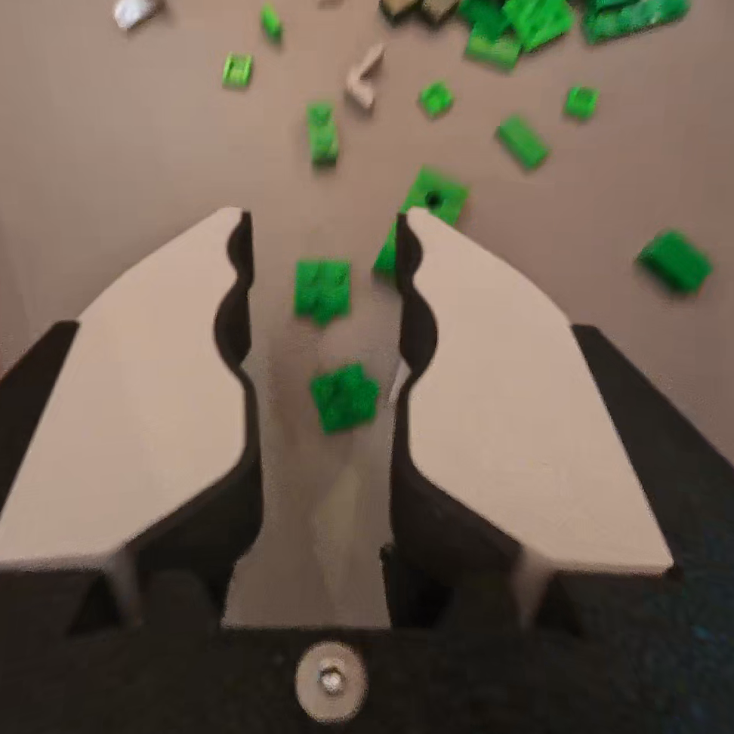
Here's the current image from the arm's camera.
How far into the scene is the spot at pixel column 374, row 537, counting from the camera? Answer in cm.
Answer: About 18.8 cm
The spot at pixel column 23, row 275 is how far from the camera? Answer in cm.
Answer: About 17.5 cm
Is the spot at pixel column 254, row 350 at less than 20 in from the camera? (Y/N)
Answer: Y
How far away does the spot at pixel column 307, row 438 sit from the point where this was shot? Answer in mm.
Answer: About 185 mm
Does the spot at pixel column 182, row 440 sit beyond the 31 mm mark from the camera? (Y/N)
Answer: Y
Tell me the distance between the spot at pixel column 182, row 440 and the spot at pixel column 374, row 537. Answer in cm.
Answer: About 12.1 cm
